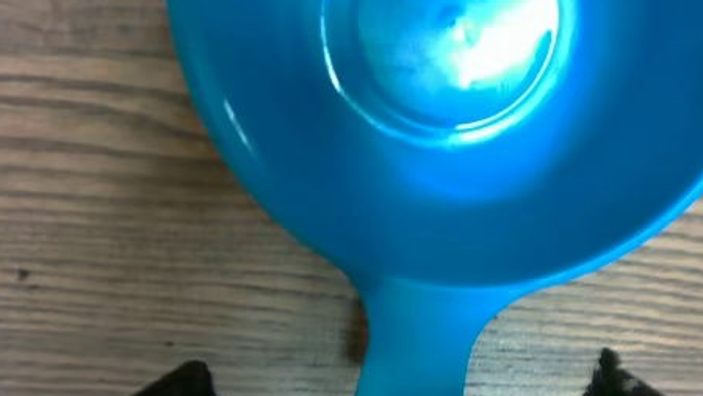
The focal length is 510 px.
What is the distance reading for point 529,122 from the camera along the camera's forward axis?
0.113 meters

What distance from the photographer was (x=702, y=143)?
7.2 centimetres

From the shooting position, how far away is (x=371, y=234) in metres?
0.088

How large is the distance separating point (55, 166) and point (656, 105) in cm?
13.3

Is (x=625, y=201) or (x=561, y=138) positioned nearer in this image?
(x=625, y=201)

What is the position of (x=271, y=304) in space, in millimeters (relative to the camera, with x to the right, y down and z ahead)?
(-20, 28, 135)

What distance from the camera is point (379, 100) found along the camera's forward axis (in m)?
0.116

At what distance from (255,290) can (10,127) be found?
0.226ft

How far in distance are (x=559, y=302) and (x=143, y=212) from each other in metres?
0.108

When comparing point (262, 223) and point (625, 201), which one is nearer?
point (625, 201)

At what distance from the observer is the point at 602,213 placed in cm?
8.3

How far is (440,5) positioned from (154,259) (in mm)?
93

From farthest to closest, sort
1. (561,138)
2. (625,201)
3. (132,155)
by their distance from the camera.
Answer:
(132,155), (561,138), (625,201)

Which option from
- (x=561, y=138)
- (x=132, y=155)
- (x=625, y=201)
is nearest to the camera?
(x=625, y=201)

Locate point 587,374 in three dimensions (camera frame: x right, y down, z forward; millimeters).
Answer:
(65, 49, 133)

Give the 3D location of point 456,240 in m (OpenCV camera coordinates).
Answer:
(0.020, 0.008, 0.093)

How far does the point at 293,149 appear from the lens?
8.9 cm

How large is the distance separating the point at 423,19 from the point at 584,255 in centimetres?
6.3

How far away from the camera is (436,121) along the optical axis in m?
0.116

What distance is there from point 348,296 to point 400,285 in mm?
56

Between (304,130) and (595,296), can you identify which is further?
(595,296)

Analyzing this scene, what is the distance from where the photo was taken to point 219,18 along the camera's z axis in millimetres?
79

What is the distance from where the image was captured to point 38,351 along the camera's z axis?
0.145m
